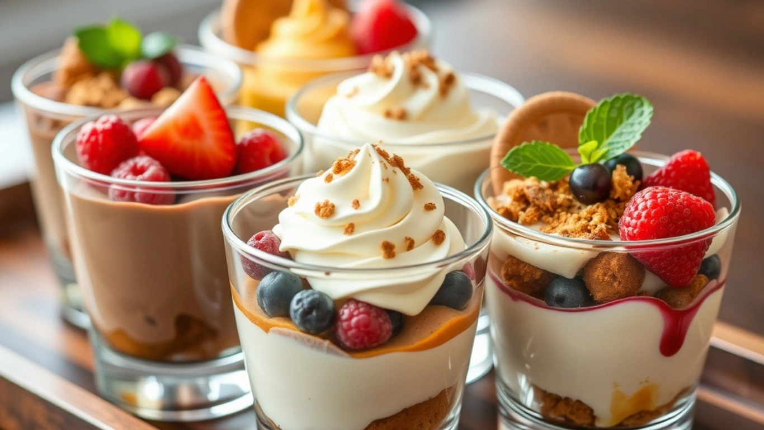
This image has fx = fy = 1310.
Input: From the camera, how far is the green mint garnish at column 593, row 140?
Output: 38.0 cm
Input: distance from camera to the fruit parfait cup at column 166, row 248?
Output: 38.1 cm
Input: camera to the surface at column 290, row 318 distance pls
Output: 32.8 cm
